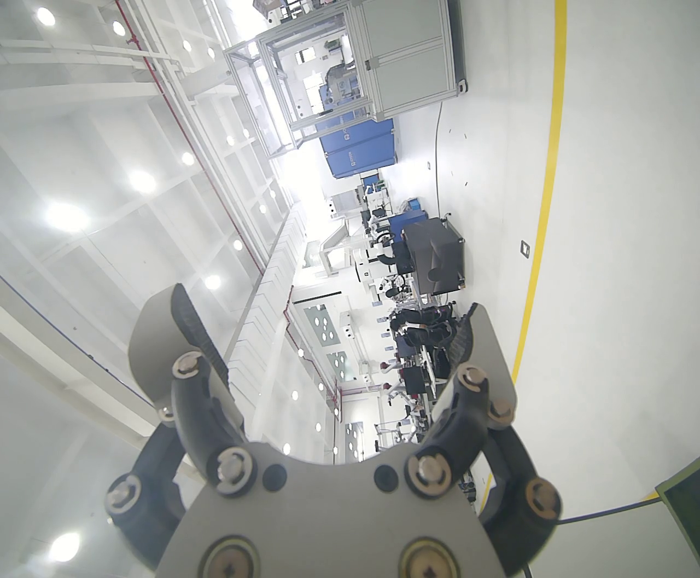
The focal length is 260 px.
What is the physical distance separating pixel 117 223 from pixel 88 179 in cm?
61.3

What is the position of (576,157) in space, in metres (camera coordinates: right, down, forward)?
(1.081, -0.603, 1.096)

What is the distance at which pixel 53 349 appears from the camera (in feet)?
6.492

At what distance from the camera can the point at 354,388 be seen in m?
7.855

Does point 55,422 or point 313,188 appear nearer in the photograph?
point 55,422

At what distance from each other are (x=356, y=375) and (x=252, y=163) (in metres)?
6.487

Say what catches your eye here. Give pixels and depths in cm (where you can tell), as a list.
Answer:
- thin red pipe (180, 125): 484.9 cm
- pale floor (613, 275): 101.5 cm
- metal-framed enclosure (403, 56): 184.8 cm
- blue cabinet (357, 145)
- black cable (602, 513)

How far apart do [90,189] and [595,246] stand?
15.925 feet

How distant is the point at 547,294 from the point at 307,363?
6.250 metres

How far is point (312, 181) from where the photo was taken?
7579 mm

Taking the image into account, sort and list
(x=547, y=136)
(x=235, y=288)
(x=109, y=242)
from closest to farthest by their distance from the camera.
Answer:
(x=547, y=136), (x=109, y=242), (x=235, y=288)

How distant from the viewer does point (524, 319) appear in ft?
6.312

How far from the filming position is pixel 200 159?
512.3cm

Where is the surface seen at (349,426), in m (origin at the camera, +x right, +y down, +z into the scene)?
(0.406, 3.904, 7.586)

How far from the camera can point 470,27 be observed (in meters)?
1.637

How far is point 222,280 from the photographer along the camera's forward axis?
5.366 meters

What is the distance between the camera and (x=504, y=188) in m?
1.823

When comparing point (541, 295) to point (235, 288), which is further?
point (235, 288)
